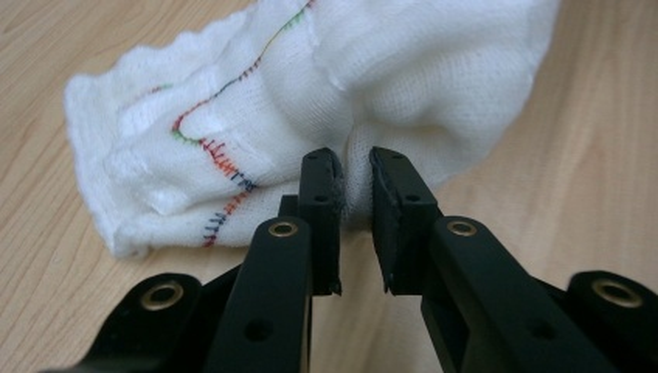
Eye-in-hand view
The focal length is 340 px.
Estimate how far from the lens the point at (367, 306) is.
[A] 17 cm
[B] 26 cm
[C] 40 cm
[D] 11 cm
-> D
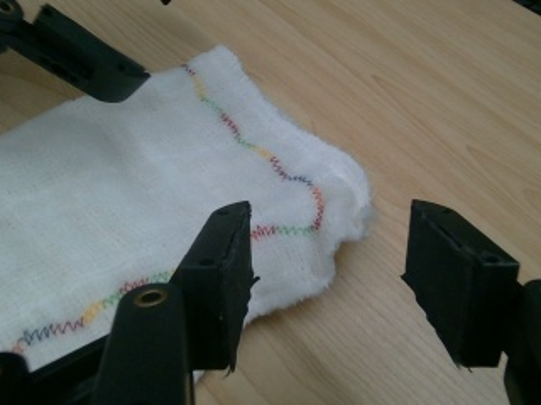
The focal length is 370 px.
Estimate how far from the lens the point at (306, 252) is.
[A] 8 cm
[B] 29 cm
[C] 15 cm
-> C
